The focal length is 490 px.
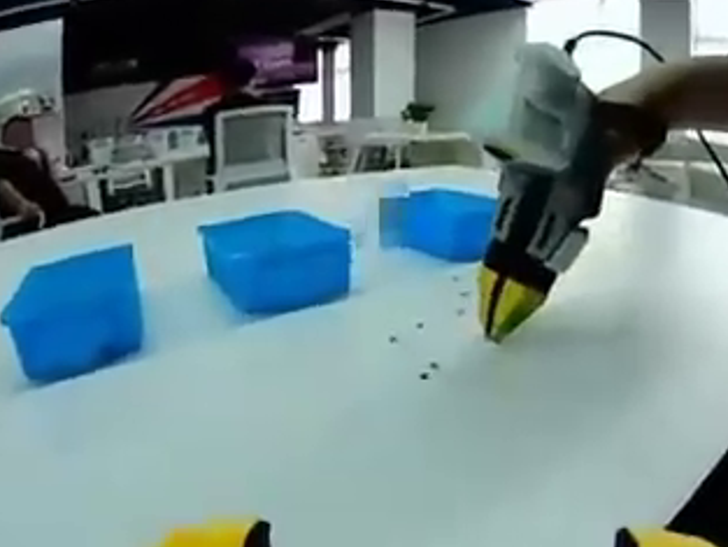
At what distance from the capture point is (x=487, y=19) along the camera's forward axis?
468.9 centimetres

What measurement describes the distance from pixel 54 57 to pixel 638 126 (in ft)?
14.10

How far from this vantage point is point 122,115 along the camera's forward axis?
13.966ft

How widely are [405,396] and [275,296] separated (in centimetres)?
17.6

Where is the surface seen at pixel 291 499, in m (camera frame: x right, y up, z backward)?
(-0.035, -0.102, -0.206)

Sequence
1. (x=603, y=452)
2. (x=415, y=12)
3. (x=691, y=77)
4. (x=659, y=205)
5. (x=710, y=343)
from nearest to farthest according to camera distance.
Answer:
(x=603, y=452) < (x=691, y=77) < (x=710, y=343) < (x=659, y=205) < (x=415, y=12)

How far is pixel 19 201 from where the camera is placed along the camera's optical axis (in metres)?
2.16

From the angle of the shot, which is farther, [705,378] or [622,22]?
[622,22]

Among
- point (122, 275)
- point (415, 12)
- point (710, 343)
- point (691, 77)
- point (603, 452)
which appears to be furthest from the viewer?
point (415, 12)

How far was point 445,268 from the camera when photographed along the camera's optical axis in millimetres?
501

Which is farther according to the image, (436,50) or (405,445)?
(436,50)

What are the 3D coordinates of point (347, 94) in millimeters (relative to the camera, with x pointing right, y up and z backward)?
(-209, 1916, -5023)

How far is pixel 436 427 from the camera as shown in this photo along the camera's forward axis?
0.25 metres

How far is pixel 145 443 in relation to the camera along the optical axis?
247 mm

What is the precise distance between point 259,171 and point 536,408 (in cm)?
254.2

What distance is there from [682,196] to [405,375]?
2197 mm

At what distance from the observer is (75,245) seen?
743mm

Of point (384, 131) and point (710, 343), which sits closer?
point (710, 343)

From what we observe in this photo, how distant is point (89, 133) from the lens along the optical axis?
411.6cm

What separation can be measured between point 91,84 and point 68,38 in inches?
22.72

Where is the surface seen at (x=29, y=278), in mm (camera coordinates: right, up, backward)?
(-334, 2, -404)

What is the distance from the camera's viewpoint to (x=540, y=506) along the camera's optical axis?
18.8cm

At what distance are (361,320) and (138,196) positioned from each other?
409.1 centimetres
